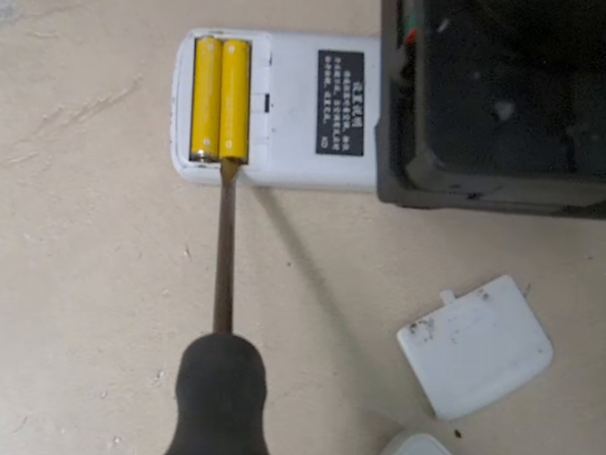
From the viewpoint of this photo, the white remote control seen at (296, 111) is 8.4 inches away.
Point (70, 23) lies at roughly 8.9 inches from the camera.
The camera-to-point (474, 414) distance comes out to 9.0 inches.
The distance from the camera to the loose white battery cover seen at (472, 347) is 8.9 inches.
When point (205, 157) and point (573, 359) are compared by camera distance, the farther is point (573, 359).
